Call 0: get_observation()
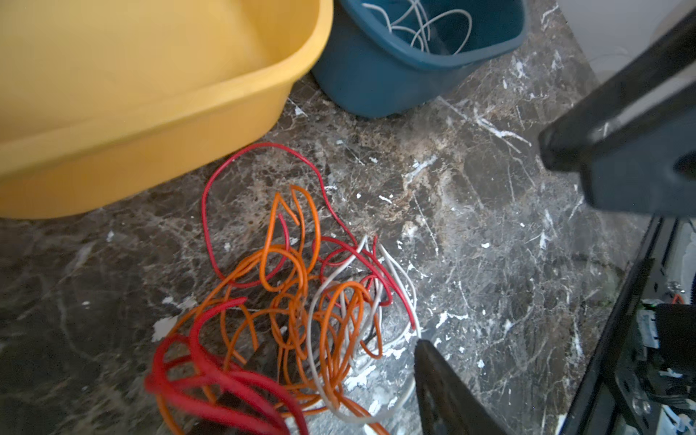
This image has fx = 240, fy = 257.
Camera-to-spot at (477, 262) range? 19.2 centimetres
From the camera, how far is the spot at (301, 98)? 15.9 centimetres
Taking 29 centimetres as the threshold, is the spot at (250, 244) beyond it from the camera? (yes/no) no
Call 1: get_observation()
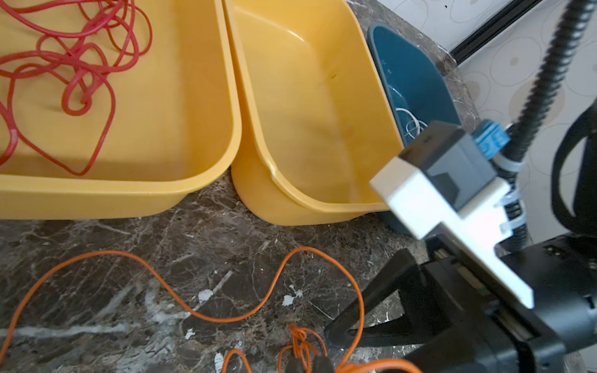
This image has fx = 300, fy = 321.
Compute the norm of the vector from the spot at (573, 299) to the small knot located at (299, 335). 16.3 centimetres
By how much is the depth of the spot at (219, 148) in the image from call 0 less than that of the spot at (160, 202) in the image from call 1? 5.4 centimetres
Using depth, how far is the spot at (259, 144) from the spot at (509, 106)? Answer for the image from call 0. 26.6 centimetres
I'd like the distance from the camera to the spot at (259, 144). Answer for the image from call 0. 14.0 centimetres
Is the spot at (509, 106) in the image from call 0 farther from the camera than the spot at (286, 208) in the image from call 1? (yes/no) yes
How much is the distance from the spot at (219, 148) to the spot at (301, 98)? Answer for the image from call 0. 7.1 centimetres
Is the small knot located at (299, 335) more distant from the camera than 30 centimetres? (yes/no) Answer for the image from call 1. no
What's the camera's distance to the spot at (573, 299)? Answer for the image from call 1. 14.7 centimetres
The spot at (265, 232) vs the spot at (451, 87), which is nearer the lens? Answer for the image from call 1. the spot at (265, 232)
